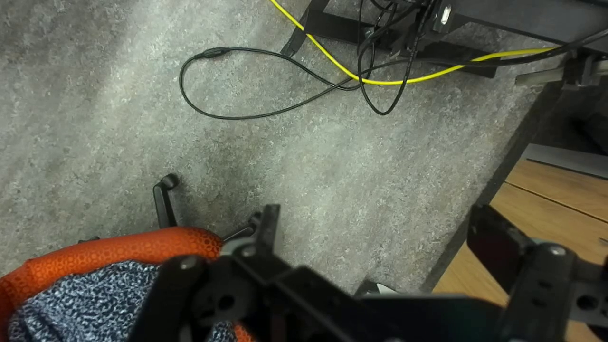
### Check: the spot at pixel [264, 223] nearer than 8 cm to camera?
No.

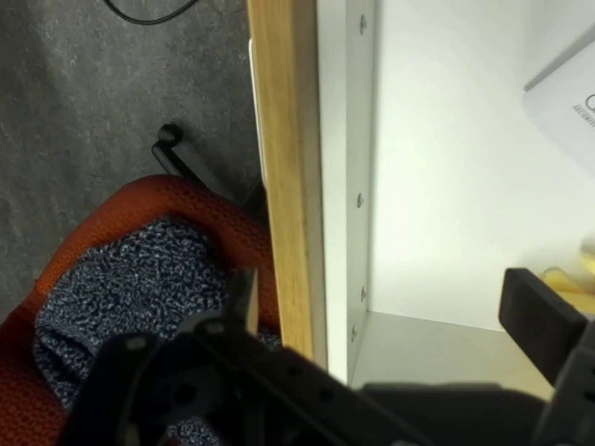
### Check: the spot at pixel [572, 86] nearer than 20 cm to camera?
No.

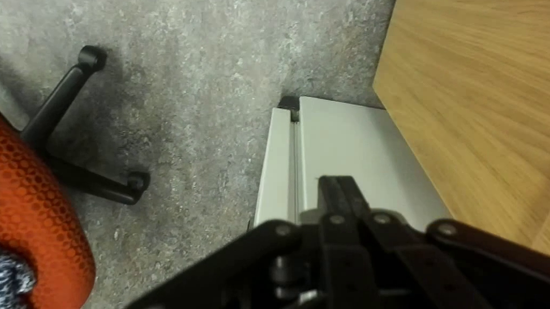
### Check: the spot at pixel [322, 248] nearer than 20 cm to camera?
Yes.

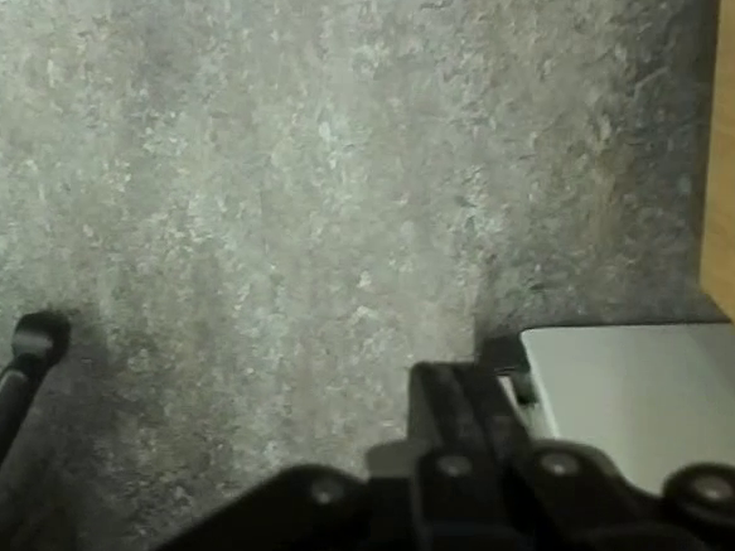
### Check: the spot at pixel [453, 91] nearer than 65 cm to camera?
No.

